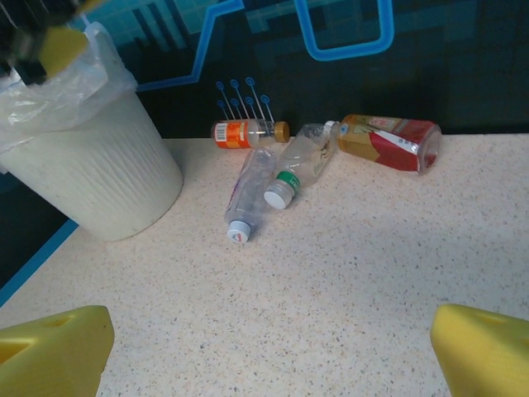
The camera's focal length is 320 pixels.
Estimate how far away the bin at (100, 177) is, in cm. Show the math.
Actual span ≈ 22.8 cm
Edge pixels: (20, 181), (145, 109)
Span in the image = √((145 − 20)² + (181 − 109)²) = 144 px
Depth = focal length × actual span ÷ span in the image = 320 × 22.8 ÷ 144 = 50.7 cm
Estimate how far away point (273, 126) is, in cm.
63.9
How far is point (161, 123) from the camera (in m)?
0.816
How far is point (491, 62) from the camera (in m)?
0.420
